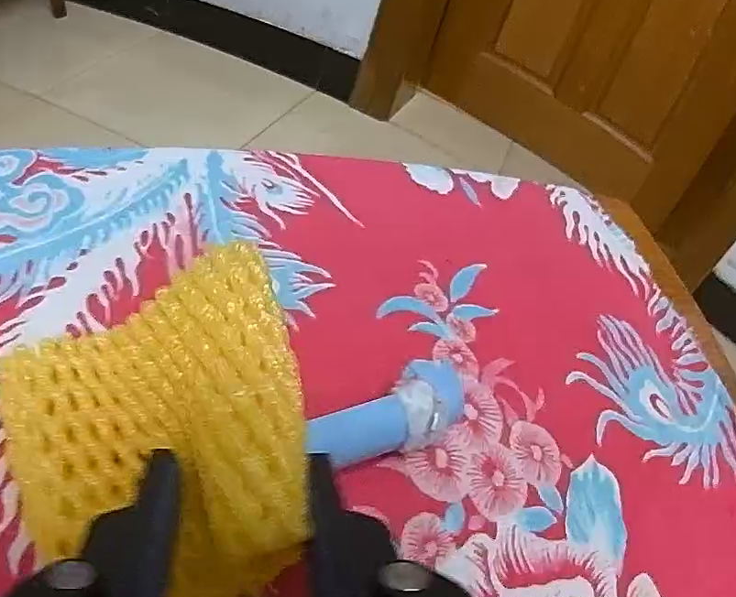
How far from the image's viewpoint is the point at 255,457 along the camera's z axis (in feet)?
0.347

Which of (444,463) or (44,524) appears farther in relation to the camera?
(444,463)

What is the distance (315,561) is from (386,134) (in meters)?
1.312

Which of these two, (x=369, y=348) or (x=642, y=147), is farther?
(x=642, y=147)

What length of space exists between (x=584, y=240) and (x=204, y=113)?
110.1 cm

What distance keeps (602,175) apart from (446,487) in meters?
1.472

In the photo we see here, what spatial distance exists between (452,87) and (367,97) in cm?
29.6

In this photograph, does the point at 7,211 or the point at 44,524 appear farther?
the point at 7,211

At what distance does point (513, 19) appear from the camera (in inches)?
51.24

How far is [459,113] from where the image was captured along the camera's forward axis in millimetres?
1505

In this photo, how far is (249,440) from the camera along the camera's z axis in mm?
107

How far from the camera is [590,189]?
1463mm

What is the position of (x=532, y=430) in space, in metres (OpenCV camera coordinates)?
(0.055, 0.042, 0.177)

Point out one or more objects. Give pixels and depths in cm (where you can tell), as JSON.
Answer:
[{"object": "yellow foam net", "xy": [167, 390]}, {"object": "light blue tube", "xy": [377, 418], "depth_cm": 14.1}]

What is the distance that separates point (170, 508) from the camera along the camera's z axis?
0.092 meters

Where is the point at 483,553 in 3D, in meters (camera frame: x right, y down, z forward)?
(0.035, 0.069, 0.144)

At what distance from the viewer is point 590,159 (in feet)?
4.662

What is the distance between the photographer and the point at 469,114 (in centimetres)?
150.9
